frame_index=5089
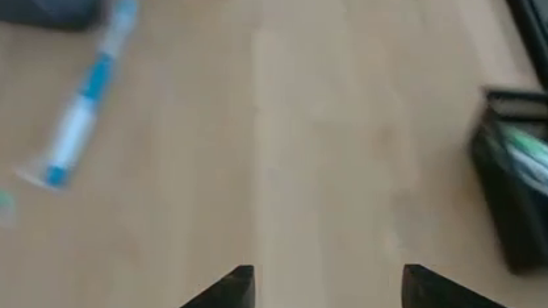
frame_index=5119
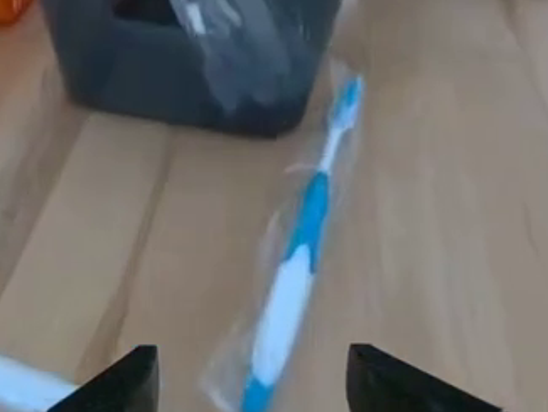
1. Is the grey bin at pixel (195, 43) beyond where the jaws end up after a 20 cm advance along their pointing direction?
no
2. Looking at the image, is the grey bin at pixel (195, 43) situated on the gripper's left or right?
Left.
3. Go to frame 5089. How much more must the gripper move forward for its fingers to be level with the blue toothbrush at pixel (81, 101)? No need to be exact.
Looks like 23 cm.
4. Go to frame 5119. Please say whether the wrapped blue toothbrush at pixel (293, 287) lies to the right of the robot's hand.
yes
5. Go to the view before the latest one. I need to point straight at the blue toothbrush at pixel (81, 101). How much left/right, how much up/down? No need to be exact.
17 cm to the left and 2 cm up.
